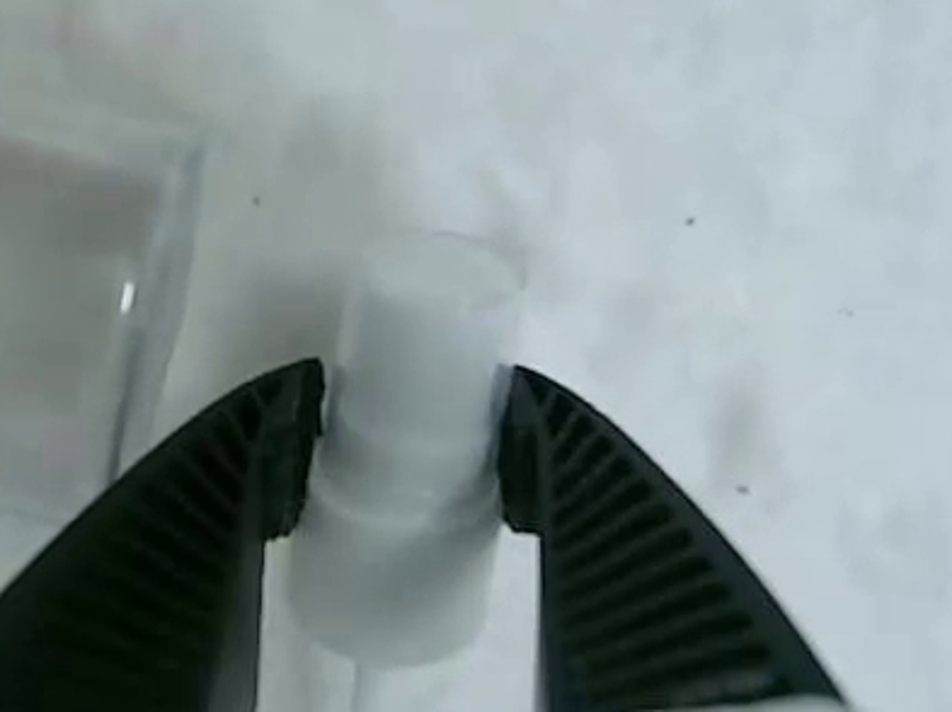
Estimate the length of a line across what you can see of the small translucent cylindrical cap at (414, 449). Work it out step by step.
Real size ≈ 2.0 cm
Edges: (325, 435), (491, 461)
Size in the image = √((491 - 325)² + (461 - 435)²) = 168 px
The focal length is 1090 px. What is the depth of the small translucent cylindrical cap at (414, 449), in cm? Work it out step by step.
Depth = focal length × real size / size in the image = 1090 × 2.0 / 168 = 13.0 cm
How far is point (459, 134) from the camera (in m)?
0.14
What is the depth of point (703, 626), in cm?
9.6
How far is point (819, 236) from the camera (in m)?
0.15
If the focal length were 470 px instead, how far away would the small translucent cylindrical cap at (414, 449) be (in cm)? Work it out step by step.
Depth = focal length × real size / size in the image = 470 × 2.0 / 168 = 5.6 cm
